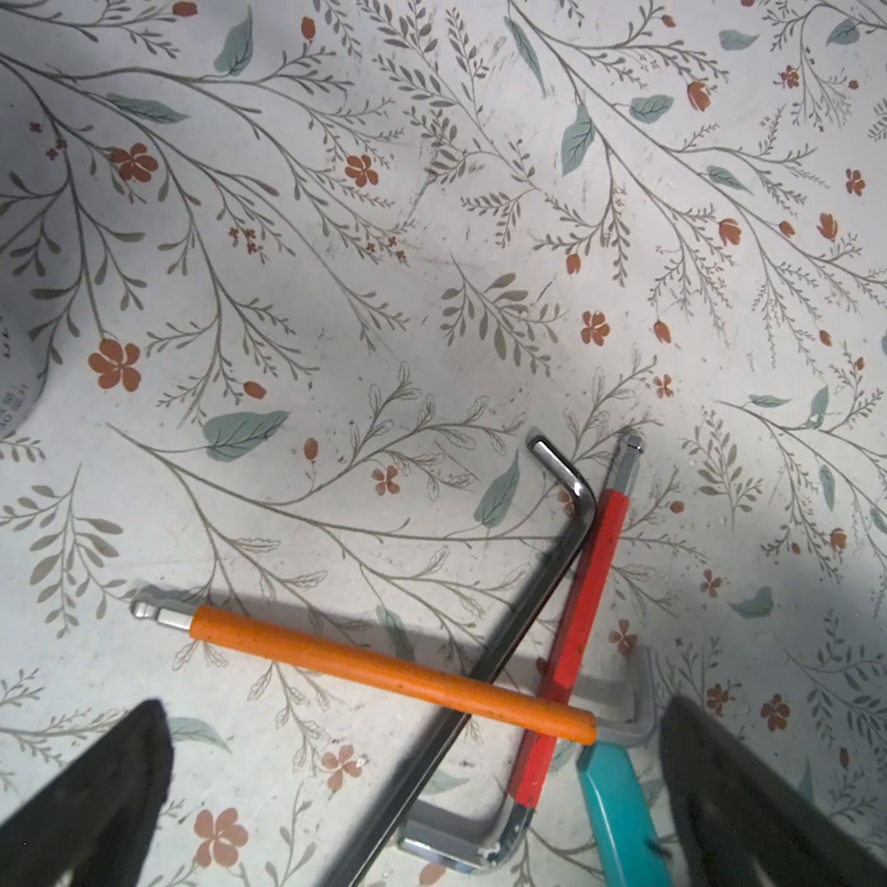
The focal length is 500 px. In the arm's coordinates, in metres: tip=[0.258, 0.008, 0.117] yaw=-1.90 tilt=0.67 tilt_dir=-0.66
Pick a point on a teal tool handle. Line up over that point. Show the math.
Teal tool handle: at (620, 806)
Where the gripper would land: (338, 628)
Error right in the picture ~ 0.117 m
Error up in the picture ~ -0.071 m
Picture right, in the arm's axes = (cos(yaw), sin(yaw)) = (cos(-1.90), sin(-1.90)) = (-0.323, -0.946)
Picture up, in the arm's axes = (-sin(yaw), cos(yaw)) = (0.946, -0.323)
Move = error right * picture right + error up * picture up = 0.117 * (-0.323, -0.946) + (-0.071) * (0.946, -0.323) = (-0.105, -0.088) m
Goal = tip + move = (0.258, 0.008) + (-0.105, -0.088) = (0.153, -0.080) m
Distance to move = sqrt((-0.105)**2 + (-0.088)**2) = 0.137 m
Lined up already (within 0.02 m)? 0.137 >= 0.02, so no
